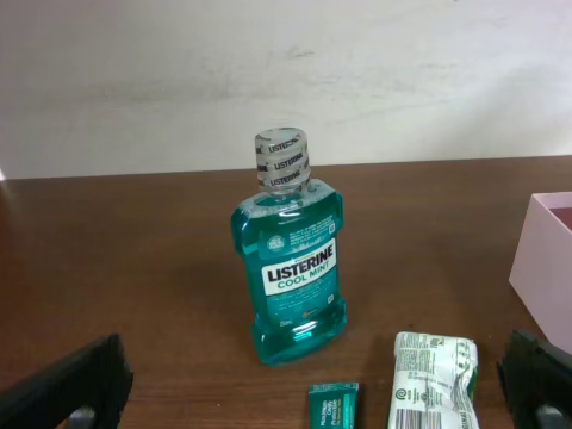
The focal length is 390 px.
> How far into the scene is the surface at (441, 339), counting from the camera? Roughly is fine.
10 in
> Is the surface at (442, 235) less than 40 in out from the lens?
yes
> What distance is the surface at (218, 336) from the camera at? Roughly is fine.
13 in
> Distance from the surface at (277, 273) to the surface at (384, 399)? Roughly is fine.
5 in
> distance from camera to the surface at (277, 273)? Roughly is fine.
10 in
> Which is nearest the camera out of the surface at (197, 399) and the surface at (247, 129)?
the surface at (197, 399)
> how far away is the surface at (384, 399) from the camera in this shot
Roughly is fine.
10 in
